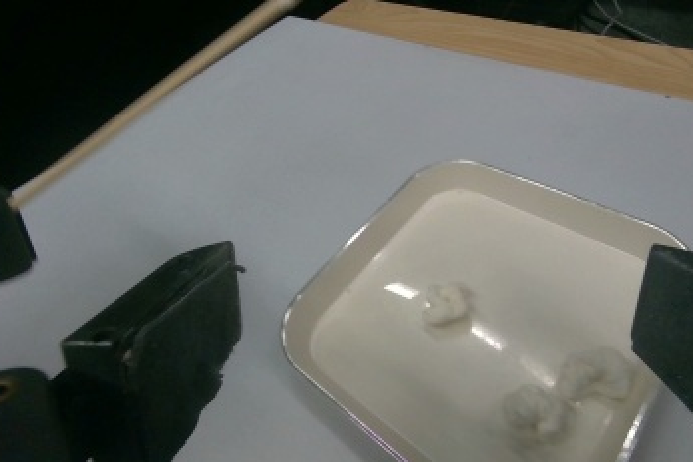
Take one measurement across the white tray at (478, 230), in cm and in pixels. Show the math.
Real size ≈ 15.3 cm
Edges: (319, 272), (657, 392)
Size in the image = √((657 - 319)² + (392 - 272)²) = 359 px
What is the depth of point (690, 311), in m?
0.075
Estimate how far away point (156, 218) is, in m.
0.307
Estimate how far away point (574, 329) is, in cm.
19.3
